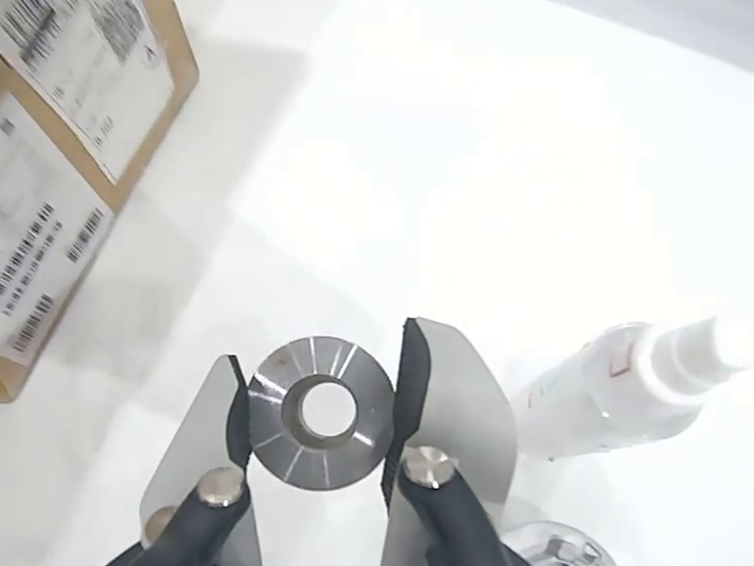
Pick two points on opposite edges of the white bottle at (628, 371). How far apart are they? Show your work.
True size ≈ 3.8 cm
Edge pixels: (620, 324), (641, 444)
Size in the image = √((641 - 620)² + (444 - 324)²) = 122 px
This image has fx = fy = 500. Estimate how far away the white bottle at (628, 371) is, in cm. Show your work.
Depth = focal length · true size / size in the image = 500 · 3.8 / 122 = 15.6 cm
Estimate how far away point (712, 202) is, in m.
0.27
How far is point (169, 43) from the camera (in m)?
0.27
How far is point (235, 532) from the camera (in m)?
0.08
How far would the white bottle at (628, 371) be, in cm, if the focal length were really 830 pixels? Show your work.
Depth = focal length · true size / size in the image = 830 · 3.8 / 122 = 25.9 cm
